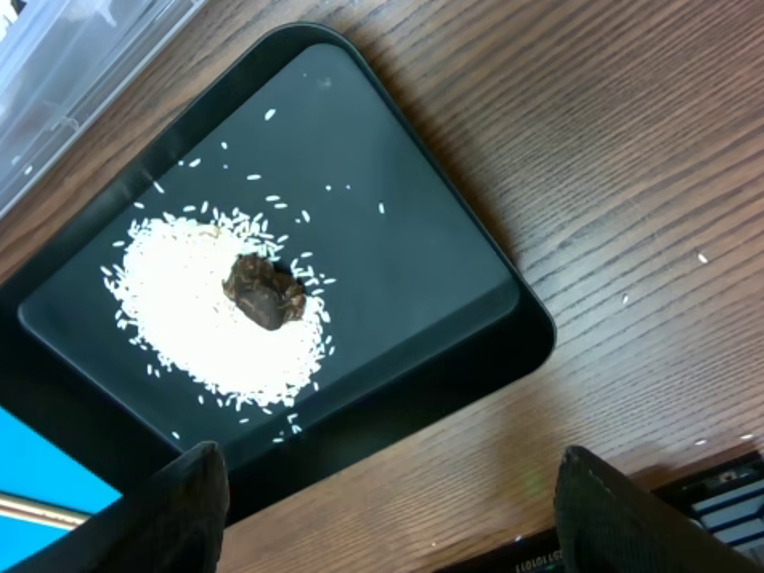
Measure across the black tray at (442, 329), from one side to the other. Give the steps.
Actual size: about 19.9 cm
Edges: (121, 173), (381, 448)
Size in the image = sqrt((381 - 121)^2 + (448 - 173)^2) = 378 px
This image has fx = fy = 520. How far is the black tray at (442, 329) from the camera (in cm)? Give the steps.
Depth = focal length * actual size / size in the image = 520 * 19.9 / 378 = 27.4 cm
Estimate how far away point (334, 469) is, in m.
0.305
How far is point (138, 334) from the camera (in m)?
0.303
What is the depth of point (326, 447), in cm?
31.8
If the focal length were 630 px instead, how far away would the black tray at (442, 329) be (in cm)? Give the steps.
Depth = focal length * actual size / size in the image = 630 * 19.9 / 378 = 33.2 cm
